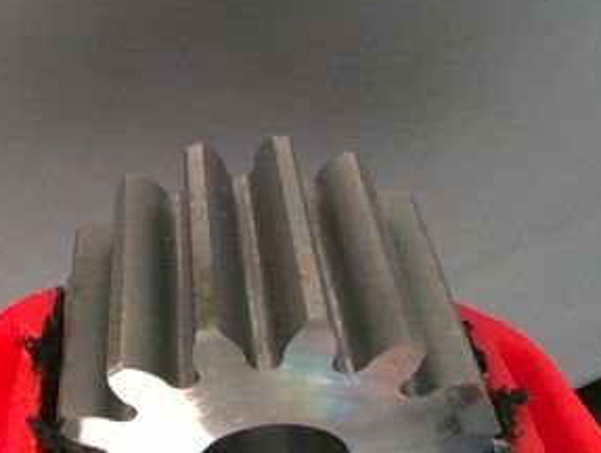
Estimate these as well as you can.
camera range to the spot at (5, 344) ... 3.1 inches.
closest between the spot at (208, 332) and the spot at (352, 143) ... The spot at (208, 332).
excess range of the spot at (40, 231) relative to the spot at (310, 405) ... 3.8 inches.
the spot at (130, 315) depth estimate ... 2.9 inches.
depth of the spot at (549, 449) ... 3.1 inches.
